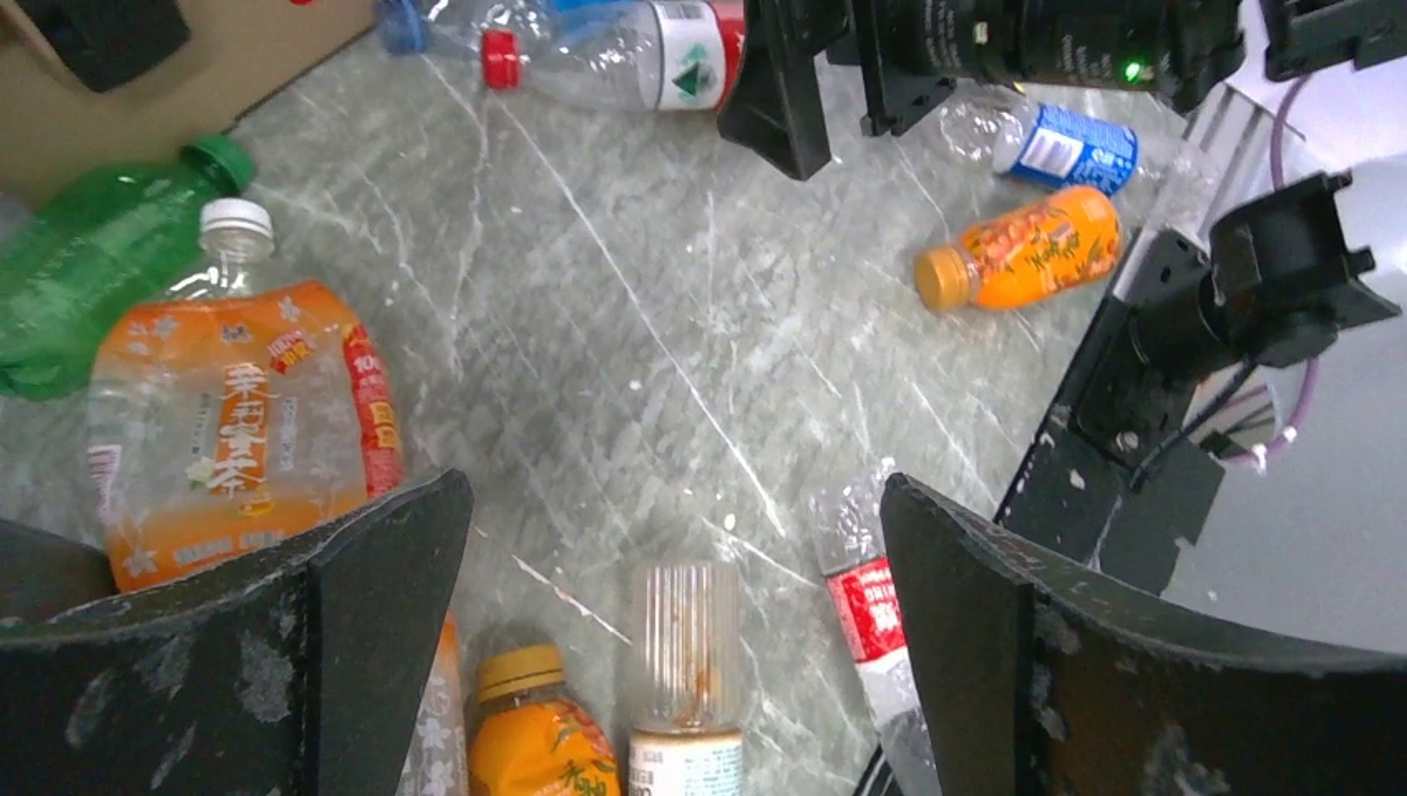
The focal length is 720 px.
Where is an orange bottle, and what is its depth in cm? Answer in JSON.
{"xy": [1042, 249], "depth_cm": 43.3}
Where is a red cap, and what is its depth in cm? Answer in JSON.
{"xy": [500, 42], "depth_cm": 41.8}
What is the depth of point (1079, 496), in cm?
45.5
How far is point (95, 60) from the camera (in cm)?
28.7
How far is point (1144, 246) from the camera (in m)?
0.533
